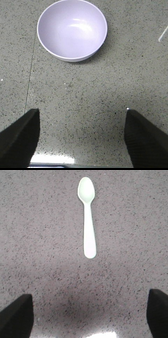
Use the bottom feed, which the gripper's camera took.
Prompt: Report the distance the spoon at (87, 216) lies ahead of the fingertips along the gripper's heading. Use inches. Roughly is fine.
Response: Roughly 10 in.

